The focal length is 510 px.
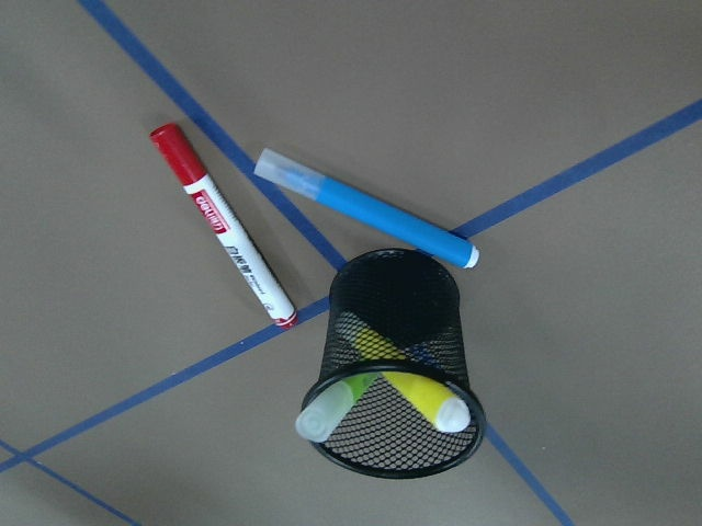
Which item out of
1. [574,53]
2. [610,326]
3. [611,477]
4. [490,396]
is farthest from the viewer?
[611,477]

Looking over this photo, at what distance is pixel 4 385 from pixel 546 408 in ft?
1.420

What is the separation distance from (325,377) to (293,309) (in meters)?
0.096

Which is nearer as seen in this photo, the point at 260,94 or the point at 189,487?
the point at 260,94

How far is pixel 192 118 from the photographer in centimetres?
26.4

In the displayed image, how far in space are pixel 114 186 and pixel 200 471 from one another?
0.971 ft

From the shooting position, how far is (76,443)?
0.460 m

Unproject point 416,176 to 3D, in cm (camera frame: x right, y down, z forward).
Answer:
(3.5, -4.5, 27.2)

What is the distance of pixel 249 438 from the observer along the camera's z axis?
0.429m

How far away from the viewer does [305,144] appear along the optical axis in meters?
0.266

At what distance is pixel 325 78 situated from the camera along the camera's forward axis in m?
0.245

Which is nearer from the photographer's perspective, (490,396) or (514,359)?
(514,359)

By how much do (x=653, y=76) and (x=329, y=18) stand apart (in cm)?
15.0

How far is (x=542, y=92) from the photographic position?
24.0 cm

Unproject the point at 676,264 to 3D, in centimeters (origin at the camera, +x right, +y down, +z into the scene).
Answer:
(18.6, 0.2, 28.9)

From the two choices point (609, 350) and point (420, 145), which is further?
point (609, 350)

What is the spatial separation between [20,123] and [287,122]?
0.148 m

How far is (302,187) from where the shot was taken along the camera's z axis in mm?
269

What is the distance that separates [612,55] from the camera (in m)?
0.228

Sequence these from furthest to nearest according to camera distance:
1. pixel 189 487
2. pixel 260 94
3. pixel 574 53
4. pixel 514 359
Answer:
pixel 189 487, pixel 514 359, pixel 260 94, pixel 574 53

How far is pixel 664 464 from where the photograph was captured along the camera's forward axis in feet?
1.304

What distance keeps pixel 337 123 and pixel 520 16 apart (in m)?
0.097

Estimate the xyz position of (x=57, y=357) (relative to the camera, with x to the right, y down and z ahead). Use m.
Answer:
(-0.226, 0.075, 0.389)
